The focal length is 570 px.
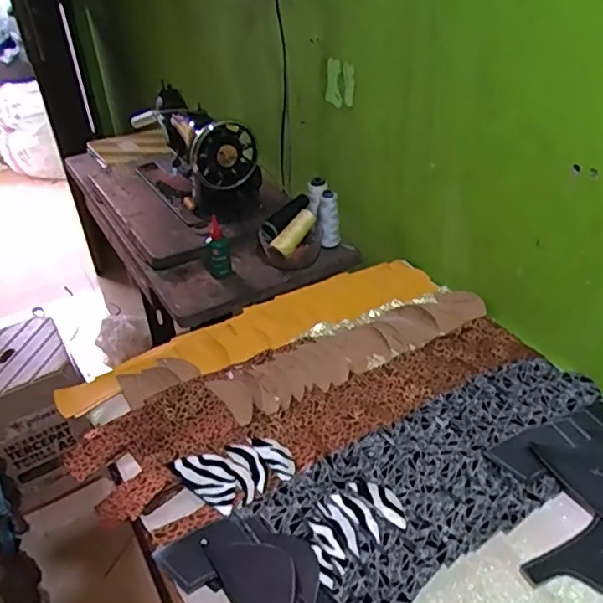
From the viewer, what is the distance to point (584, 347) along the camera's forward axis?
2.618 ft

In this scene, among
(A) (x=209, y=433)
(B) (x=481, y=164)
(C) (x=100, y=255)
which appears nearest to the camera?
(A) (x=209, y=433)

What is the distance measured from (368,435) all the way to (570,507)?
0.247 meters

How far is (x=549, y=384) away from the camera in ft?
2.656

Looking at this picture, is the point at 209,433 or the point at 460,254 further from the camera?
the point at 460,254

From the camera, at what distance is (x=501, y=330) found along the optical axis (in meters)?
0.909

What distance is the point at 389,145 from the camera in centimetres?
106.5

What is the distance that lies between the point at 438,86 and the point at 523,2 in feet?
0.642

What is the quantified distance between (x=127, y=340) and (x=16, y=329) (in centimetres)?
45.8

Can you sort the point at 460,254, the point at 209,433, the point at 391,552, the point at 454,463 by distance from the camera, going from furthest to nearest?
the point at 460,254 > the point at 209,433 > the point at 454,463 > the point at 391,552

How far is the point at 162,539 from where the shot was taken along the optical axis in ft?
2.128

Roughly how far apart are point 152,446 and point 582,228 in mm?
636

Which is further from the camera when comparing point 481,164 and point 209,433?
point 481,164

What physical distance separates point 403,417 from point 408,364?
10.6cm

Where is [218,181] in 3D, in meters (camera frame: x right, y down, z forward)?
(-0.170, -0.246, 1.168)

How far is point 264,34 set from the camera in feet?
4.468

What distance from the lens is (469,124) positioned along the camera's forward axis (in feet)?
2.835

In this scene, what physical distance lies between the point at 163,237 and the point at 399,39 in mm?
668

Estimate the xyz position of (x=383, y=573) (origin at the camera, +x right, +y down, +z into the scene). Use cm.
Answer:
(8.7, 28.6, 60.2)

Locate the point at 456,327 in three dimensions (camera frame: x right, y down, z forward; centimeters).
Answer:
(25.0, 4.1, 92.4)

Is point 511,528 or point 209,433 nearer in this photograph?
point 511,528

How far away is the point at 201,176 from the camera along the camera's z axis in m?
1.188

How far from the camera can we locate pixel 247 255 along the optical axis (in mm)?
1165
